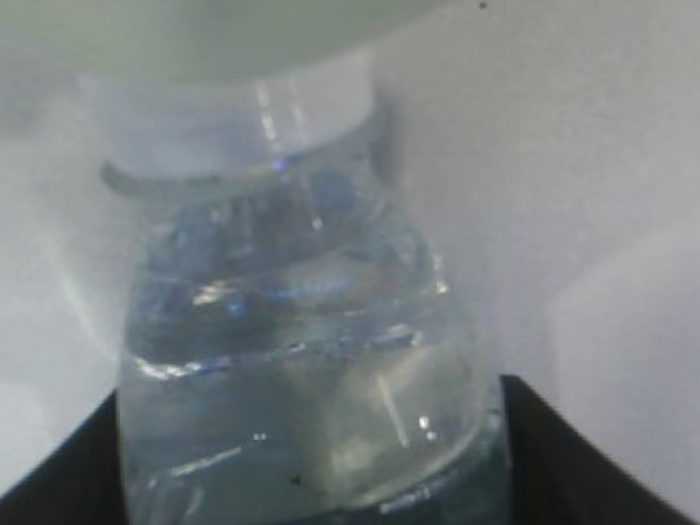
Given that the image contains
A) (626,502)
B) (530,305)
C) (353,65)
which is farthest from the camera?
(530,305)

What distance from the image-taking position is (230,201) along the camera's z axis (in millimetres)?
124

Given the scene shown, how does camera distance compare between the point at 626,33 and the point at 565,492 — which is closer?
the point at 565,492

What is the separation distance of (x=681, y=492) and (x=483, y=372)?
5.6 centimetres

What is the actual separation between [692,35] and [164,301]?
0.308 ft

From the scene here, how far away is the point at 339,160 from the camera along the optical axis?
0.124m

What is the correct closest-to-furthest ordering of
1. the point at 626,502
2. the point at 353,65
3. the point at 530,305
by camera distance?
1. the point at 626,502
2. the point at 353,65
3. the point at 530,305

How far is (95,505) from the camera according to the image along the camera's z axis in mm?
83

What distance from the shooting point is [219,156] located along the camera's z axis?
0.121 m

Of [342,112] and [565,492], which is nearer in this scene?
[565,492]

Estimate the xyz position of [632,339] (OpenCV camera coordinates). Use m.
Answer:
(0.052, 0.014, 0.147)

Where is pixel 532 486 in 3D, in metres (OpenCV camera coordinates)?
(0.021, 0.026, 0.095)

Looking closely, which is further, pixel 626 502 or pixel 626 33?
pixel 626 33

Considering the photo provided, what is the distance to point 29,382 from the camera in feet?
0.435

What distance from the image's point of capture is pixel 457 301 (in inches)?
5.40

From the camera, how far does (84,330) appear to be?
13.0 cm

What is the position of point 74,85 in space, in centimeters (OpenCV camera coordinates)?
(-4.1, -2.6, 11.3)

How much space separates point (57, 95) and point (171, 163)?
19mm

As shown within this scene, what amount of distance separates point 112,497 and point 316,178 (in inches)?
2.30

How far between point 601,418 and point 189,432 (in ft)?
0.271

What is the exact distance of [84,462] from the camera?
0.090 meters

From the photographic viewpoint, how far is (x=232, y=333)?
0.125 m
